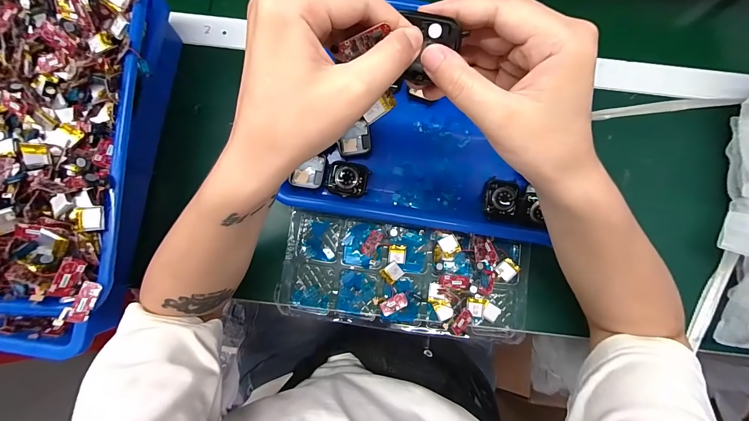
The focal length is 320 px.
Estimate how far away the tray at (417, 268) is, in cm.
34.3
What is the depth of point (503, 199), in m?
0.334
